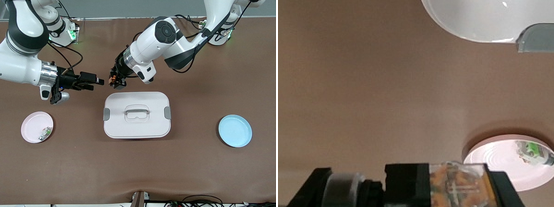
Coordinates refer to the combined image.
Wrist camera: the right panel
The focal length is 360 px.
The segment joining the surface at (397, 13) and the surface at (515, 42) has a length of 0.212 m.
The segment joining the surface at (517, 10) and the surface at (398, 173) has a length of 0.194 m.
The segment joining the surface at (341, 23) and the surface at (510, 71) has a length of 0.260 m.
The depth of the surface at (398, 173) is 0.145 m.
The camera sees the surface at (510, 71) at a depth of 0.539 m.
The surface at (517, 10) is at a depth of 0.283 m.
